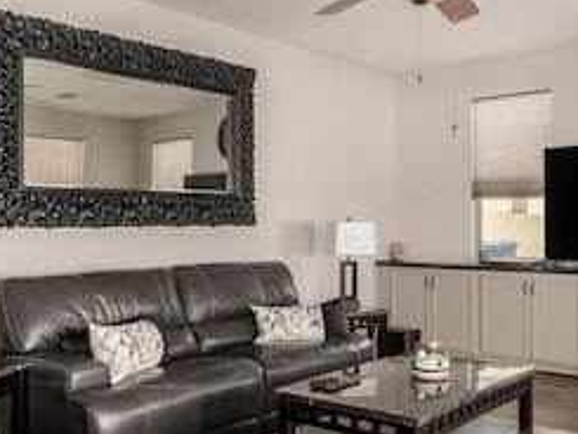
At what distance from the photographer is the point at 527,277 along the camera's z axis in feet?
19.5

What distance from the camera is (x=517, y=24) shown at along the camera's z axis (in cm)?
536

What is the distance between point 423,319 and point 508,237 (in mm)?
1043

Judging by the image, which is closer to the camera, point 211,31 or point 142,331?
point 142,331

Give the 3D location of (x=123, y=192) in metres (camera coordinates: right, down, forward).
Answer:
(-1.04, -0.15, 4.57)

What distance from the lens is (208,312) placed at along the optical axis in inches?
184

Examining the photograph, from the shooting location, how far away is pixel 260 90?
5632 mm

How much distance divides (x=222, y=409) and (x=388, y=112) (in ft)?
13.4

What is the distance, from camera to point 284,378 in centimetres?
416

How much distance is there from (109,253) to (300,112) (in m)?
2.18

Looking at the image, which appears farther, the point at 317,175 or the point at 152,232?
the point at 317,175

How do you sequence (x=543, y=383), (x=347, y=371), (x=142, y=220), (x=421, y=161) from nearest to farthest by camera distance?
(x=347, y=371) → (x=142, y=220) → (x=543, y=383) → (x=421, y=161)

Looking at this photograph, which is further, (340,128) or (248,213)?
(340,128)

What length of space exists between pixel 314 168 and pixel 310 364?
7.44 ft

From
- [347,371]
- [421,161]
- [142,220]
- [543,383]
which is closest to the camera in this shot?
[347,371]

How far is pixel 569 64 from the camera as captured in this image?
19.8 ft

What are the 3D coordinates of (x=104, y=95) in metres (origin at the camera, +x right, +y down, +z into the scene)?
(-1.14, -0.75, 4.51)

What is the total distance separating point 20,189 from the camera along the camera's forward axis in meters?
4.01

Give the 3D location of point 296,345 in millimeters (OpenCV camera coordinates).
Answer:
(41, 809, 4560)

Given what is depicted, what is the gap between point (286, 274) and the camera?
535 cm

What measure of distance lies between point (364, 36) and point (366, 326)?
2215 millimetres

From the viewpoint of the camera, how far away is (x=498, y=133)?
6.52m

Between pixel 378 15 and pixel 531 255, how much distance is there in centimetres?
259
